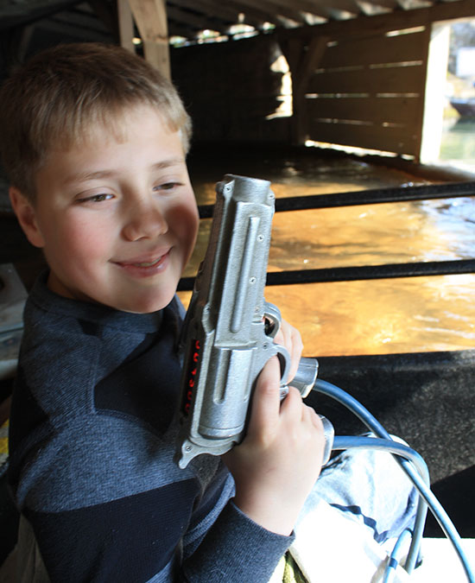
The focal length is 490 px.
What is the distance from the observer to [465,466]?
1302mm

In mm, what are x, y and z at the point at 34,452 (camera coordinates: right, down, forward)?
(-262, 208, 630)

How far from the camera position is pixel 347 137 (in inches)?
332

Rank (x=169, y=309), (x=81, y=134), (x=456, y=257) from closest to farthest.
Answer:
(x=81, y=134) < (x=169, y=309) < (x=456, y=257)

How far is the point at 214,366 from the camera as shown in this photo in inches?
23.5

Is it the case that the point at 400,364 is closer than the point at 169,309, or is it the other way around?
the point at 169,309

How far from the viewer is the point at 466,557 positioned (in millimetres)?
854

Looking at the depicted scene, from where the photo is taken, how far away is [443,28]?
619 cm

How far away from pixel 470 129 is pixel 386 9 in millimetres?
9041

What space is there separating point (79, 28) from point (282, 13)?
402 cm

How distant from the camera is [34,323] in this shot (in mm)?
763

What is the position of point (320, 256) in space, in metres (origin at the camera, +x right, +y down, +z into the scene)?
(0.62, -0.26, 3.59)

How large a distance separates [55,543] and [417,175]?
6.59 m

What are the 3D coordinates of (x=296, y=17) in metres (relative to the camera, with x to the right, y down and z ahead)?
(0.92, -4.26, 7.55)

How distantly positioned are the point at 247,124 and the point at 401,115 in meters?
4.05

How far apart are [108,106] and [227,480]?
695 millimetres

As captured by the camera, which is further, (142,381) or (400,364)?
(400,364)

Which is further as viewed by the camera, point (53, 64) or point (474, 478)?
point (474, 478)

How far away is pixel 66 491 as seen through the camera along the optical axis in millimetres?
623

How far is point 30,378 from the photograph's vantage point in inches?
27.5

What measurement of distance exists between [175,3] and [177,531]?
28.3 feet

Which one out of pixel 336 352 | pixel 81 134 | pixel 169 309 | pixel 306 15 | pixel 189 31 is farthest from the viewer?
pixel 189 31

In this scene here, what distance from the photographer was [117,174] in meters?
0.74
